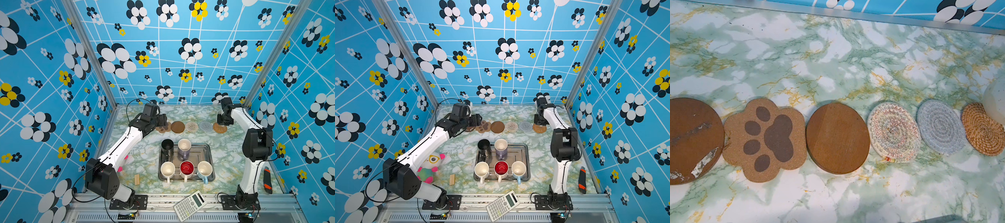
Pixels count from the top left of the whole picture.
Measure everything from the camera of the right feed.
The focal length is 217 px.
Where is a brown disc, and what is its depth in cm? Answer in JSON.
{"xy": [676, 140], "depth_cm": 29.2}
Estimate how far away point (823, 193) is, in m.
0.328
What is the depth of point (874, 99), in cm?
41.1
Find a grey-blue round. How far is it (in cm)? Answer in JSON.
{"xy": [939, 126], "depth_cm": 42.3}
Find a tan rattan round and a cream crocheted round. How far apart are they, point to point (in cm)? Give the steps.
Tan rattan round: pixel (983, 133), depth ≈ 45.2 cm
Cream crocheted round: pixel (894, 132), depth ≈ 39.1 cm
Offset in the image plane ≈ 20.8 cm
Depth offset = 45.2 - 39.1 = 6.1 cm
Straight-line distance = √(offset in the image plane² + depth offset²) = √(20.8² + 6.1²) = 21.7 cm
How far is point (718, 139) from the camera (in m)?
0.306
